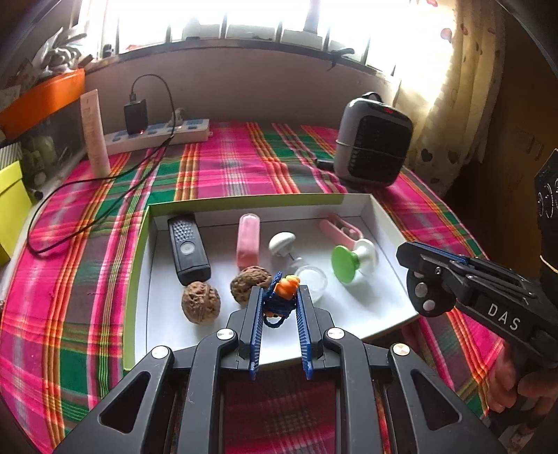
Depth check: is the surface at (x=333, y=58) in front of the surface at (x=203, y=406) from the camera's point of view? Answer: No.
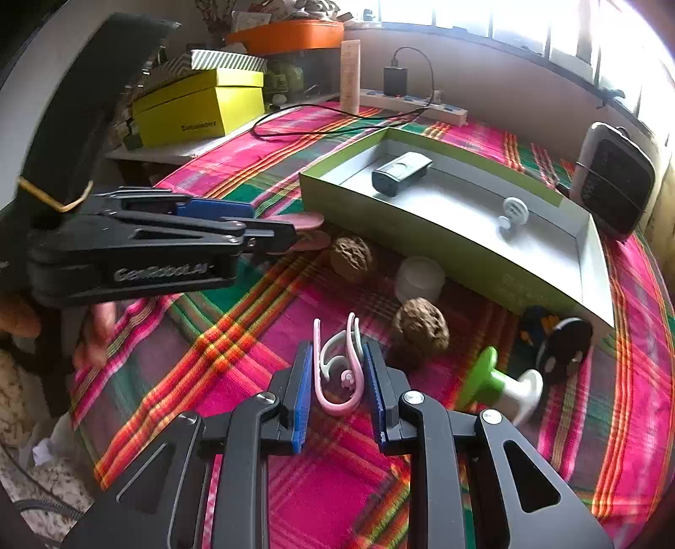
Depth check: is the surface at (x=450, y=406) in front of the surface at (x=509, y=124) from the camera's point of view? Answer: Yes.
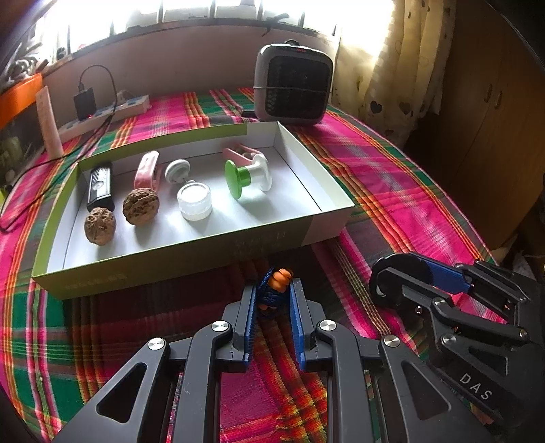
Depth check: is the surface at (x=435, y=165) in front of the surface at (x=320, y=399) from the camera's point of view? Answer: No.
